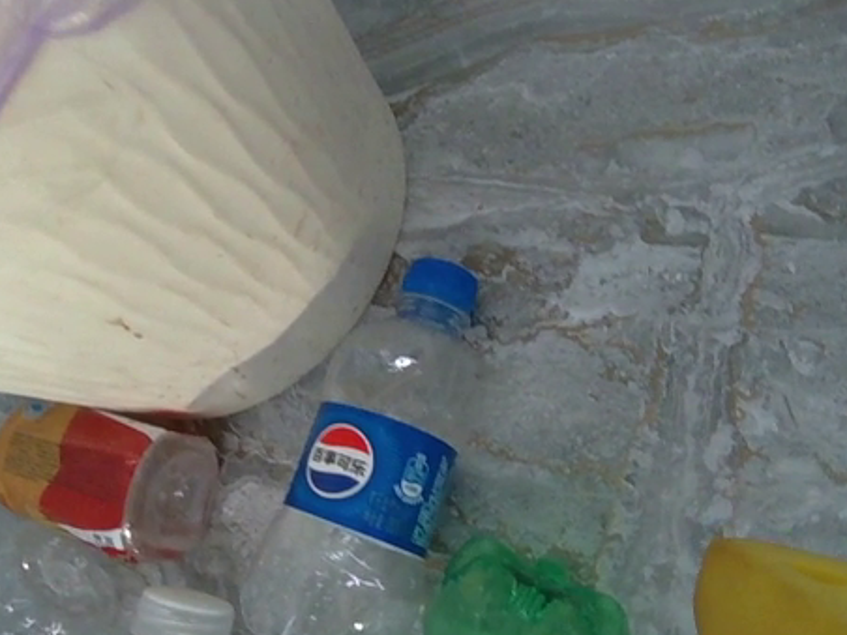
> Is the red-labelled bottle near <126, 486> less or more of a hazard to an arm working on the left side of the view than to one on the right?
more
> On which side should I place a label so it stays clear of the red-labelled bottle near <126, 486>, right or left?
right
